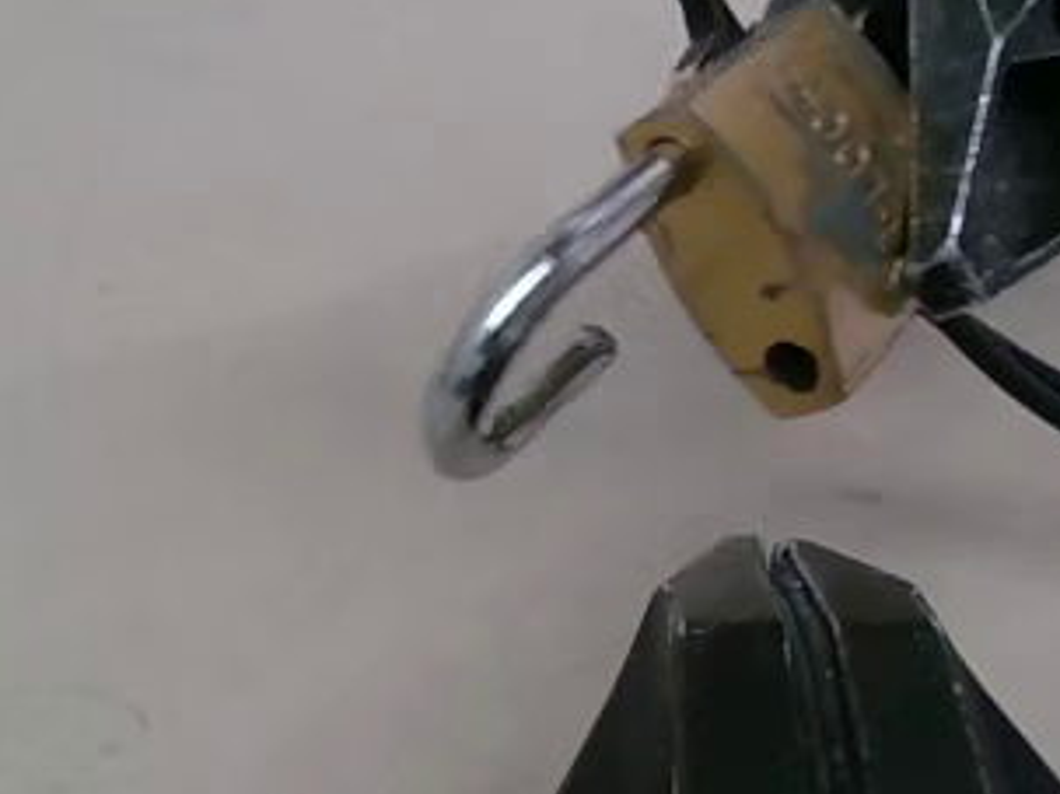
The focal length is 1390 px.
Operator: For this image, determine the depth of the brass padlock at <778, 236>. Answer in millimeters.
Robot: 94
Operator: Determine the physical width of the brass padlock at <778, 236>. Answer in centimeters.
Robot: 2.0
